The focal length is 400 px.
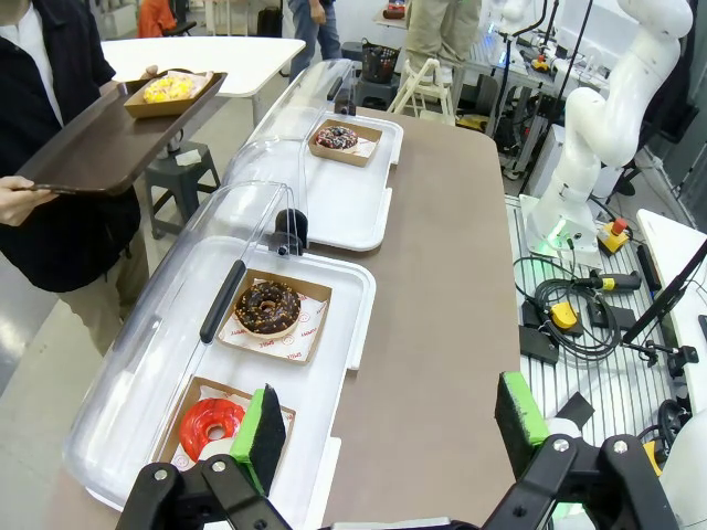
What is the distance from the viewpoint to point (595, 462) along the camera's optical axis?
0.279 ft

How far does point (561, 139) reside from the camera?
77.88 inches

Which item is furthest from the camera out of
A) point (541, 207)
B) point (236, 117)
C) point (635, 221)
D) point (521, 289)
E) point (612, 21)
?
point (236, 117)

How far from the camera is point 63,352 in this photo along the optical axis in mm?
1393

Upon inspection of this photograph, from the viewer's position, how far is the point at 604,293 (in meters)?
0.875

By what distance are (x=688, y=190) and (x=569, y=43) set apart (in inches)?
65.60

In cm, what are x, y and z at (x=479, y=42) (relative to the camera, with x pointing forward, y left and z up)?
(226.0, -84.4, 150.8)

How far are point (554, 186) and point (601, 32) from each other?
5.857ft

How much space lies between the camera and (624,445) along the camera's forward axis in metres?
0.082

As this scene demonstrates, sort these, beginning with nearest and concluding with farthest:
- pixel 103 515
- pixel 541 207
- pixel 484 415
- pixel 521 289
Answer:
pixel 103 515, pixel 484 415, pixel 521 289, pixel 541 207

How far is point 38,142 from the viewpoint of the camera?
51.2cm

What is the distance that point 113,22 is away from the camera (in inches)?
177.97

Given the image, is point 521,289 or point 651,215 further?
point 651,215

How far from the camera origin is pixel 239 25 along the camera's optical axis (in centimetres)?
382.8

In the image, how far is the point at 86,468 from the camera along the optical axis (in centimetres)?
30.1

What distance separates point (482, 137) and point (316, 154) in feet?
1.573

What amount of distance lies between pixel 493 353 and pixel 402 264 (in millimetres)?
216

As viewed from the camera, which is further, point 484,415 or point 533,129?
point 533,129

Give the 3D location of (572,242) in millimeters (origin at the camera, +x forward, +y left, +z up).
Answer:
(925, -569, 72)

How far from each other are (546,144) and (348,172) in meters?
1.758

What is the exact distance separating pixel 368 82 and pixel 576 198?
1.888 metres

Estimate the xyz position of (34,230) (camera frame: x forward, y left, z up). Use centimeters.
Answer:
(57.5, 59.1, 7.5)

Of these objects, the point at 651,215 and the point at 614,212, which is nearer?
the point at 651,215
